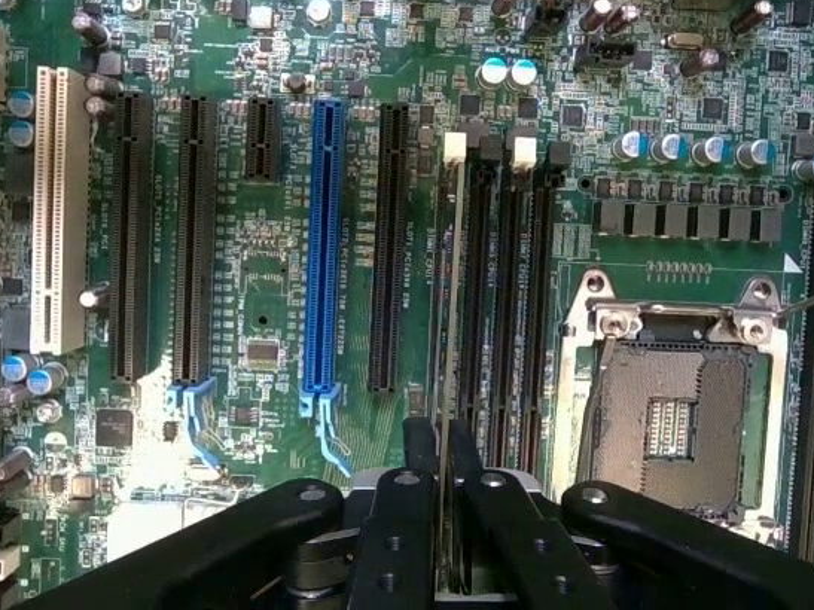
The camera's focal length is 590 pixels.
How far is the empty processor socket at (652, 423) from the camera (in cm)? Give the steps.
True size ~ 5.0 cm
Endpoints: (592, 420), (740, 429)
Apparent size = sqrt((740 - 592)**2 + (429 - 420)**2) = 148 px
Depth = focal length * true size / apparent size = 590 * 5.0 / 148 = 19.9 cm
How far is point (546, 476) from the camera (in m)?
0.191
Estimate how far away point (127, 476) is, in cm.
19.1
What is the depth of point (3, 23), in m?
0.184
